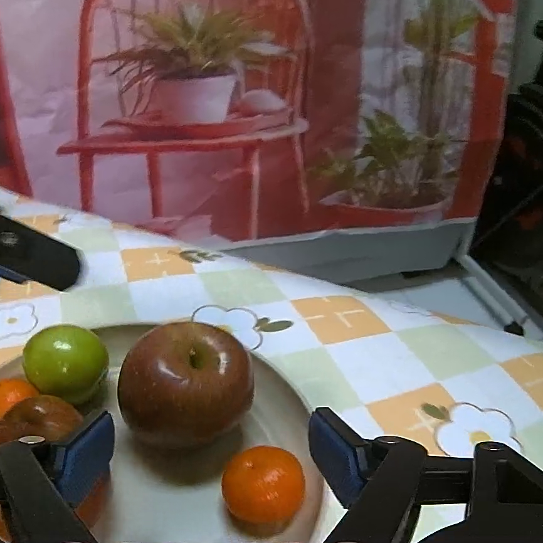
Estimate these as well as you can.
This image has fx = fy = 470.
**A tally swapped the sizes of the two items. Which item, the orange fruit at (x=263, y=478) or the dark red apple at (x=186, y=379), did it record as the large one?**
the orange fruit

**Suppose I rotate this shot 90° clockwise to make it portrait. Will the green fruit at (x=64, y=357) sit higher or lower in the frame than the dark red apple at (x=186, y=379)?**
higher

**Looking through the back of a transparency of this image, is the green fruit at (x=64, y=357) on the left or right of the dark red apple at (x=186, y=379)?**
right

**If the hand sits mid-frame, which side of it, left or right, has more room to spare because of the plate at (x=165, y=498)?**
right

**If you covered the left half of this photo with your hand, would most of the plate at (x=165, y=498) still be visible?**
no

